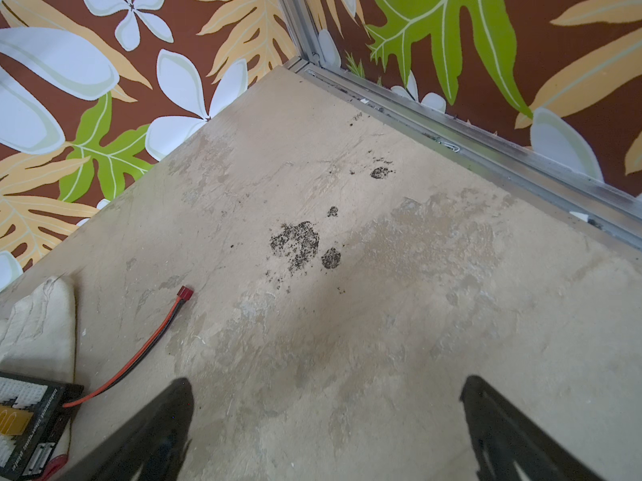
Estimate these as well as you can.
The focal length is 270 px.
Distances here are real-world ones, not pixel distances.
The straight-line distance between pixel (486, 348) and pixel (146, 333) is 0.303 metres.
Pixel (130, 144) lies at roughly 0.466 metres from the camera.
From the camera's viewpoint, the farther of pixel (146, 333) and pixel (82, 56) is pixel (82, 56).
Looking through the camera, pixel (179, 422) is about 0.087 metres away.
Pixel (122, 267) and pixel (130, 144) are 0.226 metres apart.
